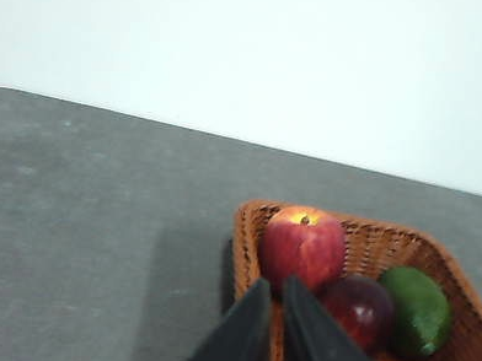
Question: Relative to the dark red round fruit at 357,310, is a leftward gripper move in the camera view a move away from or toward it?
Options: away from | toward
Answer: away from

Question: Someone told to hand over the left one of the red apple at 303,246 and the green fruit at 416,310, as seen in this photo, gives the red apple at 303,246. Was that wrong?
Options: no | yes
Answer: no

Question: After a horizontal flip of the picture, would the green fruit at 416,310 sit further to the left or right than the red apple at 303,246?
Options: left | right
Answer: left

